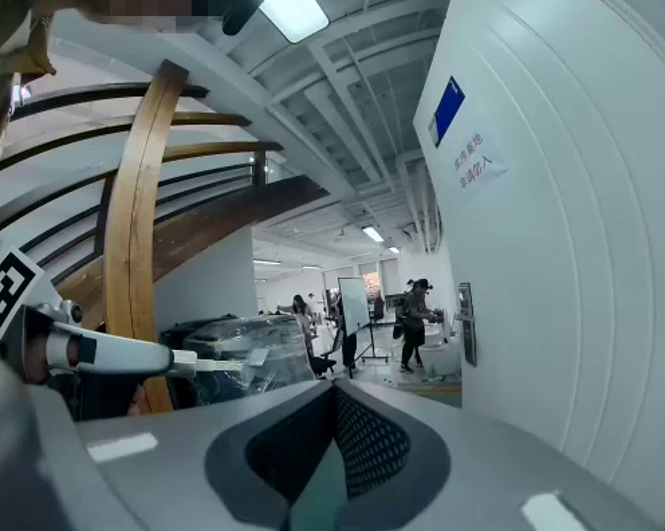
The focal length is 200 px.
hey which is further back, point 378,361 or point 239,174 Point 378,361
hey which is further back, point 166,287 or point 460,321 Point 166,287
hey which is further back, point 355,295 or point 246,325 Point 355,295
